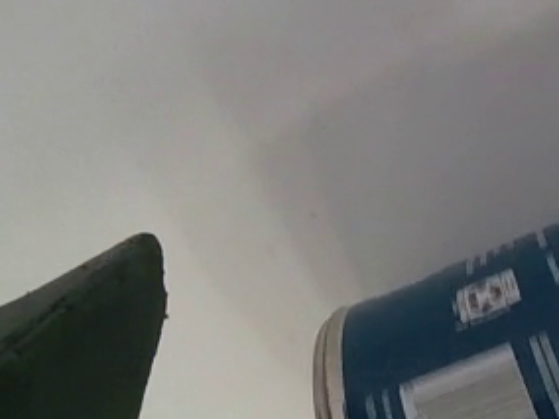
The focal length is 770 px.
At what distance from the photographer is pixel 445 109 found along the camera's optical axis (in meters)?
0.22

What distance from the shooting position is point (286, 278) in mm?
237

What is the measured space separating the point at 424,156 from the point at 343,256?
3.9 centimetres

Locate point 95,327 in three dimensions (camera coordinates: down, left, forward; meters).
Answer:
(0.018, 0.027, 0.122)

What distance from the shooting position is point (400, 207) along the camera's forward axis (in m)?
0.22

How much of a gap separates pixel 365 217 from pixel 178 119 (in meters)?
0.06

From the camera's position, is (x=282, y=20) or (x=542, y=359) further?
(x=282, y=20)

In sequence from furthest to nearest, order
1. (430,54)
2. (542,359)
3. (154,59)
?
(154,59)
(430,54)
(542,359)

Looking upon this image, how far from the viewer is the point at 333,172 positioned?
22.8cm

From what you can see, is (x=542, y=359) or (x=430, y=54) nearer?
(x=542, y=359)

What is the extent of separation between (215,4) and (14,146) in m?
0.08

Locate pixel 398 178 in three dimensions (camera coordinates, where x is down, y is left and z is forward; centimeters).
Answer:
(-0.9, -3.5, 22.3)

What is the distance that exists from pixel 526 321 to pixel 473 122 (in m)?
0.09

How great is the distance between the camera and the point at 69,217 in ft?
0.83

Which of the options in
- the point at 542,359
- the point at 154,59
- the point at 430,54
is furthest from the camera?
the point at 154,59

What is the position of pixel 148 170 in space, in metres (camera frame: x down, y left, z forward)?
(-0.013, 0.039, 0.244)

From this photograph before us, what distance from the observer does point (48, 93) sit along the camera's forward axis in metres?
0.25

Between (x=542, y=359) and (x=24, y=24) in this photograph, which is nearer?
(x=542, y=359)

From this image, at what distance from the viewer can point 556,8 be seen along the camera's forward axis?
0.667 feet

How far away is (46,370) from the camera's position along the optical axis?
0.11m

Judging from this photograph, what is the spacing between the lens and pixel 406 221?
22.5cm

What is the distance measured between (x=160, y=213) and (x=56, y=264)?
1.55 inches

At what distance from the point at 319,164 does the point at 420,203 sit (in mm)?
32
